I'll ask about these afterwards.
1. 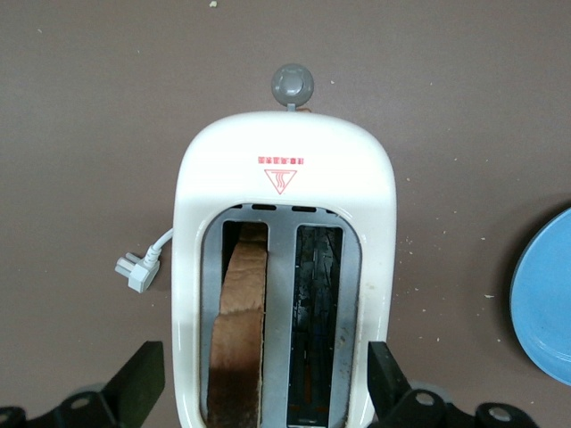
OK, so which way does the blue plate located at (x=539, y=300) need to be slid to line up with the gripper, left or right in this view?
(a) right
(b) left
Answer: b
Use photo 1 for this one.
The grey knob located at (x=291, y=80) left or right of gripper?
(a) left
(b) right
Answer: b
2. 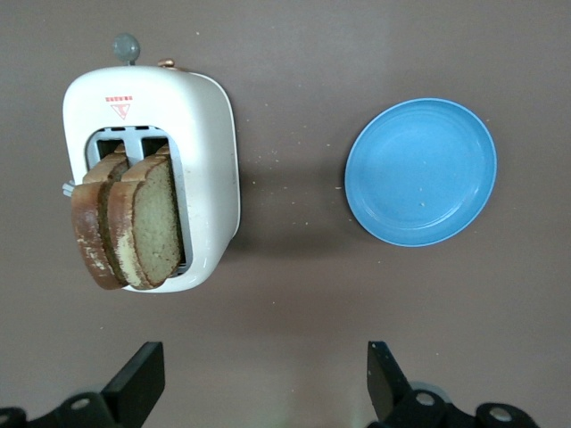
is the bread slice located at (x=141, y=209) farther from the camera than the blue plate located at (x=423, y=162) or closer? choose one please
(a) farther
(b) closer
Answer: b
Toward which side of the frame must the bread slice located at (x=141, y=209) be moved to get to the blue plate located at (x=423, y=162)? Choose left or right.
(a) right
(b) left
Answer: a
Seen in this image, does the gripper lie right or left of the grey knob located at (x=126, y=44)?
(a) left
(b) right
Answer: b
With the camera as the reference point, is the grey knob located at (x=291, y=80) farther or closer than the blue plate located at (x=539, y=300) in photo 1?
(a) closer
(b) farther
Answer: a
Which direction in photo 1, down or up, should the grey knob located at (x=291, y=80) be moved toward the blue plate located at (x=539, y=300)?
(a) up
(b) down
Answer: b
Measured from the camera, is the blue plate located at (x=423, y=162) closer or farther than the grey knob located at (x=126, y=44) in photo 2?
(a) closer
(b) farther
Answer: b
